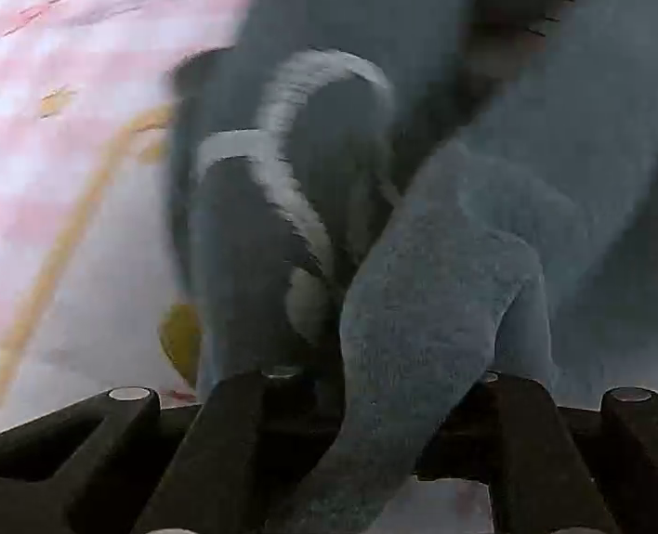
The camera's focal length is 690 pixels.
farther target (point 377,444, point 23,263) ... point 23,263
point 125,123 rearward offset from point 634,496 (cm) ... 26
depth reading for the pink checked tablecloth at 24,45 (cm) ... 42
point 385,438 depth estimate (cm) ... 9
3D dist the pink checked tablecloth at 24,45 to point 125,123 (cm) ... 15
proximity winner point 137,135 vs point 608,364 ... point 608,364
